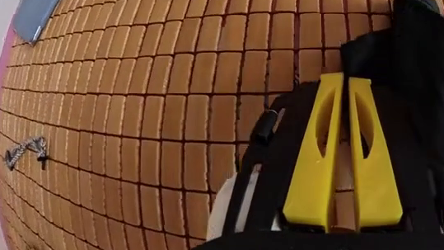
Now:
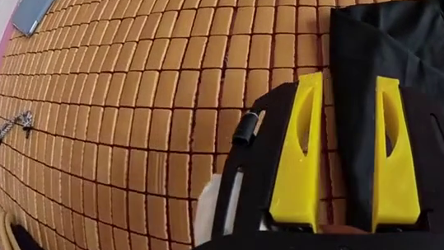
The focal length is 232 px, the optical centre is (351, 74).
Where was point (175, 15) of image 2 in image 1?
[218, 21]
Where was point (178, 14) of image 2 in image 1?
[223, 20]
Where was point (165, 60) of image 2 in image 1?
[214, 81]
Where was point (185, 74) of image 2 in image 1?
[246, 99]
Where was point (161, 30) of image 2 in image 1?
[204, 41]
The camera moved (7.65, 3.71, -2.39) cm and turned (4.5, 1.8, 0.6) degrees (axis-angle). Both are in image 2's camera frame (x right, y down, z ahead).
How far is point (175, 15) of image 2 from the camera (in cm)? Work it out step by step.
Same point in image 1: (218, 21)
Lens distortion: too large to triangulate
Depth ≈ 23.0 cm
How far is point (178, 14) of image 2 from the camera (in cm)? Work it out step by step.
Same point in image 1: (223, 20)
Lens distortion: too large to triangulate
Depth ≈ 23.4 cm
